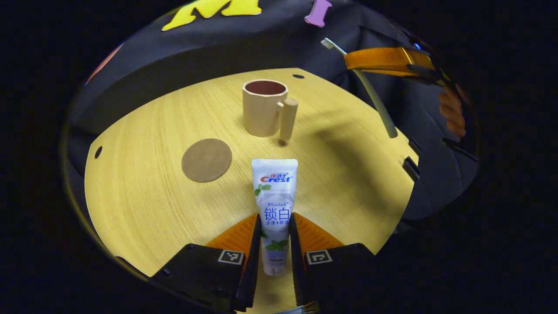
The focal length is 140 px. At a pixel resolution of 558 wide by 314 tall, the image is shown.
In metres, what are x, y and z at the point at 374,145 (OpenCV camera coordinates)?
(0.275, -0.048, 0.334)

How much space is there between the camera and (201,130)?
283 mm

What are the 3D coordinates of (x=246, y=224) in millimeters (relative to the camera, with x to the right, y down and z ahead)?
(-30, 69, 116)

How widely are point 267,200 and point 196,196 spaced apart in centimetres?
15.3

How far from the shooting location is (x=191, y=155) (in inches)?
9.64

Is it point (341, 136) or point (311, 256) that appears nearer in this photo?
point (311, 256)

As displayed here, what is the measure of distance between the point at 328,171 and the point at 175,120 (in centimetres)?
41.7

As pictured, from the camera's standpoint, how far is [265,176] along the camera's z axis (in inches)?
4.78

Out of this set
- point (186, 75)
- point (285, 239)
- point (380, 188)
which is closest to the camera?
point (285, 239)

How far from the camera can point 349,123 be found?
37.2 centimetres

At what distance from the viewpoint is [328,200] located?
225 millimetres

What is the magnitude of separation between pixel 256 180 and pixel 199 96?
42.5 centimetres

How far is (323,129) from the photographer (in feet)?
1.099

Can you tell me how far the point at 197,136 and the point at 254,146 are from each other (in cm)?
13.9

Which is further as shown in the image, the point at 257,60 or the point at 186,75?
the point at 257,60

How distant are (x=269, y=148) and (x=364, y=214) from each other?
24.1 centimetres

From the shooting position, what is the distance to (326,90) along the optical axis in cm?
51.2

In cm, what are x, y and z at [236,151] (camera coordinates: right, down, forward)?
(-8.2, -2.0, 26.4)

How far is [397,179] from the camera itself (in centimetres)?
27.4

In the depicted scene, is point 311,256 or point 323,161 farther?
point 323,161

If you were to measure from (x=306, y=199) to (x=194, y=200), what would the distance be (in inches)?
7.55

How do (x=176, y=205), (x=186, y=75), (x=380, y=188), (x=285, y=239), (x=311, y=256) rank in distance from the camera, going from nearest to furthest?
(x=311, y=256), (x=285, y=239), (x=176, y=205), (x=380, y=188), (x=186, y=75)

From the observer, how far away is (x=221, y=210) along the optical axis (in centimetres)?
19.5
